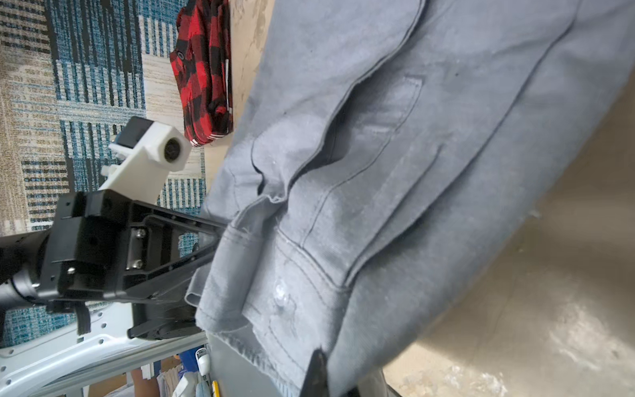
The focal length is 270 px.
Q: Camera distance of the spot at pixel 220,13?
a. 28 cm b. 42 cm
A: b
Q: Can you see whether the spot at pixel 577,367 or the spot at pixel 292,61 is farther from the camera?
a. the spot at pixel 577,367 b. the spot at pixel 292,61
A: b
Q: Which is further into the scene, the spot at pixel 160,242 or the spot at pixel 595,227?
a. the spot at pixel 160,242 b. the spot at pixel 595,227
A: a
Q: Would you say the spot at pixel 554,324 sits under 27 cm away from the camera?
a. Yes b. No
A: a
